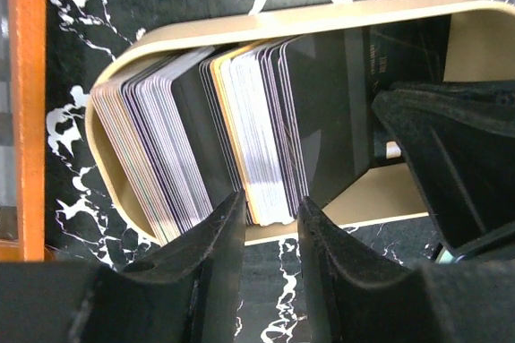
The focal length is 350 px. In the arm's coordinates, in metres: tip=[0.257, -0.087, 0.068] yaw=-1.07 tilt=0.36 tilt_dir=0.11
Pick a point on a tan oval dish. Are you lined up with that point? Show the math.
Tan oval dish: pixel (497, 42)
Going straight down, the gripper lands at: (266, 180)
Gap right in the image ≈ 0.104 m
Gap up in the image ≈ 0.057 m
Image right, in the arm's axes = (cos(yaw), sin(yaw)) = (cos(-1.07), sin(-1.07)) = (0.480, -0.877)
Image up, in the arm's axes = (-sin(yaw), cos(yaw)) = (0.877, 0.480)
Move = gap right × image right + gap up × image up = 0.104 × (0.480, -0.877) + 0.057 × (0.877, 0.480) = (0.100, -0.064) m
Goal = tip + move = (0.257, -0.087) + (0.100, -0.064) = (0.357, -0.151) m
Length of the move = √(0.100² + (-0.064)²) = 0.119 m
Lined up (within 0.02 m)? 0.119 ≥ 0.02, so no
